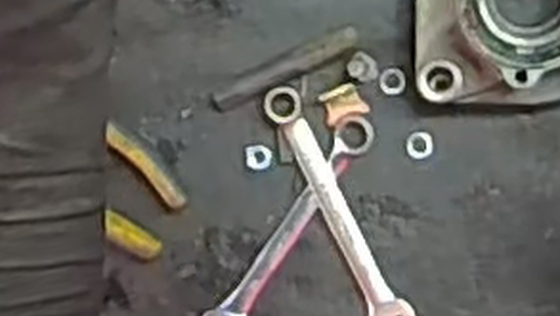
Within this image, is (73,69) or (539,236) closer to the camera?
(73,69)

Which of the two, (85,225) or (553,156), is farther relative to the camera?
(553,156)

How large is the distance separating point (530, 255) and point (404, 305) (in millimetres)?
71

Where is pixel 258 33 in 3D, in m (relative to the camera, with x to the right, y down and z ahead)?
(-0.011, -0.065, 0.624)

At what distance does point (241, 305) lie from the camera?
0.64 meters

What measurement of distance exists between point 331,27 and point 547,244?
159mm

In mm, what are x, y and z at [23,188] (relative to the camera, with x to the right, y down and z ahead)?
(-71, 8, 335)

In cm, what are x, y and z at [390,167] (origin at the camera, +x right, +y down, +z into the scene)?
(5.8, 0.5, 62.5)

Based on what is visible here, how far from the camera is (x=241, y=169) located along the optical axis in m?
0.64

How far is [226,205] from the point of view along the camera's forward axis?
64.1cm

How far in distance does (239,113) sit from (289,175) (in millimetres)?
42

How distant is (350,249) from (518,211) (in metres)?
0.09

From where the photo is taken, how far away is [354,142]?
0.62 m

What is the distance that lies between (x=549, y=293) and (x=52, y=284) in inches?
13.47

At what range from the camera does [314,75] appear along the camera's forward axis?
0.62 metres

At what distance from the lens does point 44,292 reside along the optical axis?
350mm

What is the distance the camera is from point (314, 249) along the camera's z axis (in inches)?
25.05

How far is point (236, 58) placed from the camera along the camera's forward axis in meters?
0.63

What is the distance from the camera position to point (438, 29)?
582 mm

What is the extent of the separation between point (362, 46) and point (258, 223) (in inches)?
4.29
